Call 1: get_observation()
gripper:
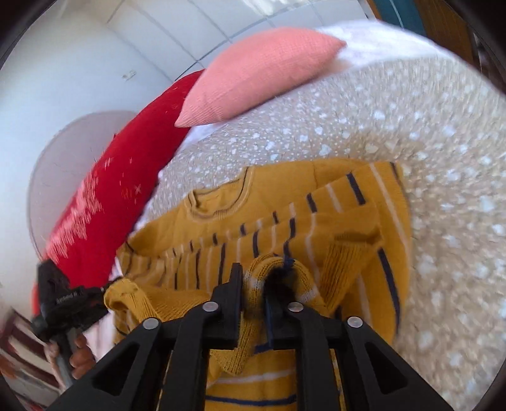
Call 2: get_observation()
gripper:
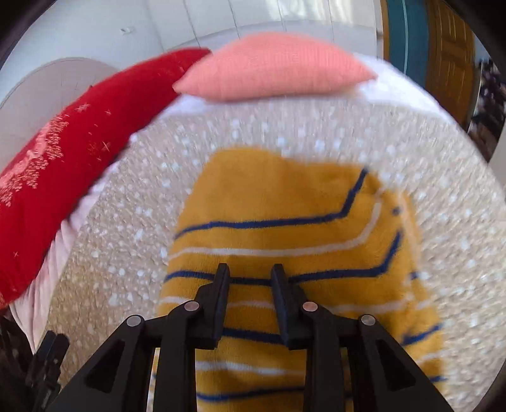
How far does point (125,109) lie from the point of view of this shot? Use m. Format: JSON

{"value_m": 0.378}

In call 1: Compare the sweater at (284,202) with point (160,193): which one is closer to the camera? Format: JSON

{"value": "sweater at (284,202)"}

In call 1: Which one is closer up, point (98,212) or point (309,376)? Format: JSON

{"value": "point (309,376)"}

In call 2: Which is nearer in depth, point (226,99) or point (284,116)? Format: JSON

{"value": "point (284,116)"}

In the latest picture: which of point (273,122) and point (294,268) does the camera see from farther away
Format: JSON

{"value": "point (273,122)"}

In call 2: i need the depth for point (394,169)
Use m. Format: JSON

{"value_m": 0.200}

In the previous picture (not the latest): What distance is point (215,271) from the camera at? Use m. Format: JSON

{"value_m": 0.190}

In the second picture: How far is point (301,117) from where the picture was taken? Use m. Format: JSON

{"value_m": 0.301}

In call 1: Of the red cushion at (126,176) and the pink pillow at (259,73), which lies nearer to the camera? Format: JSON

{"value": "pink pillow"}

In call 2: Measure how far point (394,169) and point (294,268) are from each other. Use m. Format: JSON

{"value_m": 0.205}

